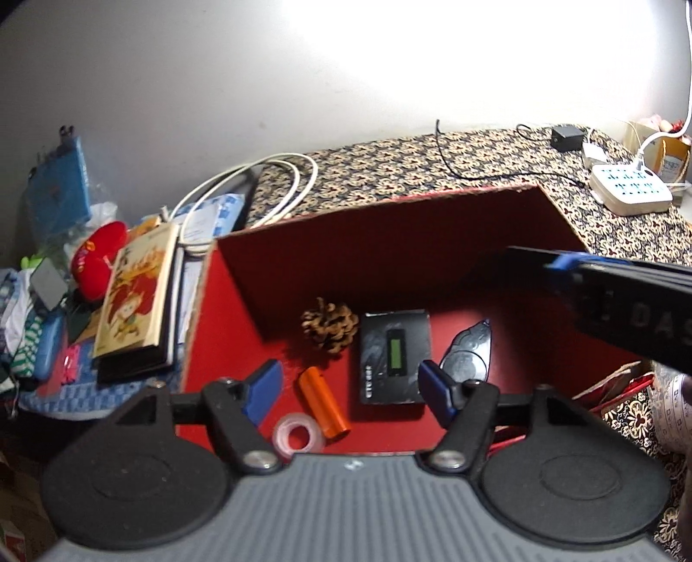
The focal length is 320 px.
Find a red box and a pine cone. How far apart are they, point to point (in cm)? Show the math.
Red box: at (402, 254), depth ~ 28.2 cm
Pine cone: at (330, 324), depth ~ 29.0 cm
Offset in the image plane ~ 9.0 cm
Depth offset = 29.0 - 28.2 = 0.8 cm
Straight-line distance = sqrt(offset in the image plane**2 + depth offset**2) = sqrt(9.0**2 + 0.8**2) = 9.0 cm
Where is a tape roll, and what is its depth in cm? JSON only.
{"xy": [289, 422], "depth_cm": 25.9}
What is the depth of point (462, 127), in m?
0.540
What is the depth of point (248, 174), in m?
0.585
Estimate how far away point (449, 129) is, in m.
0.544
